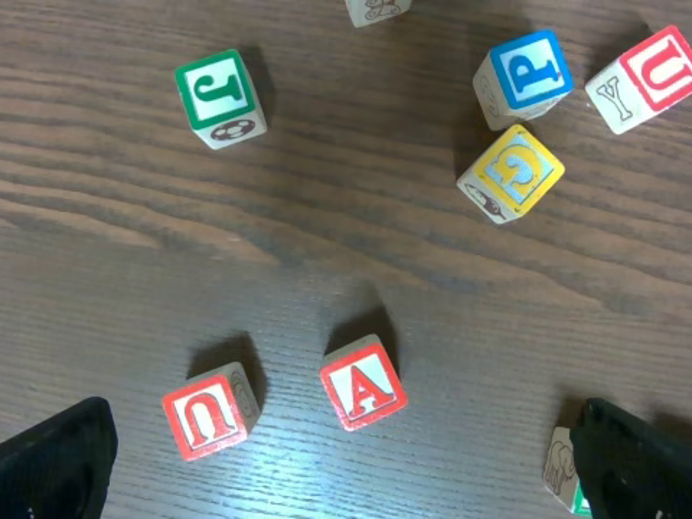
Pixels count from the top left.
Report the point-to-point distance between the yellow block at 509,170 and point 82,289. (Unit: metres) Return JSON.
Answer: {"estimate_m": 0.211}
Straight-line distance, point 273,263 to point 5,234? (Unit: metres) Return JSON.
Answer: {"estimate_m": 0.138}
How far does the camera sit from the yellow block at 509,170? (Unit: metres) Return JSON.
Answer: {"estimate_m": 0.202}
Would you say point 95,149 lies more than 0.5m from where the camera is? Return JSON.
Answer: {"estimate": false}
